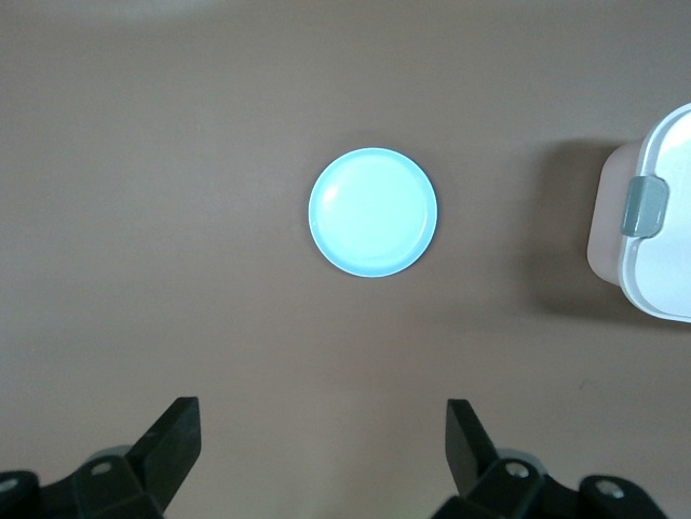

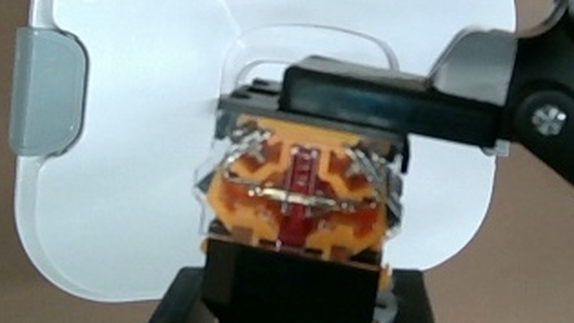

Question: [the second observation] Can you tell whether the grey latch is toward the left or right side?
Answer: left

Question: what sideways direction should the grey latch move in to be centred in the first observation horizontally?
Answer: left

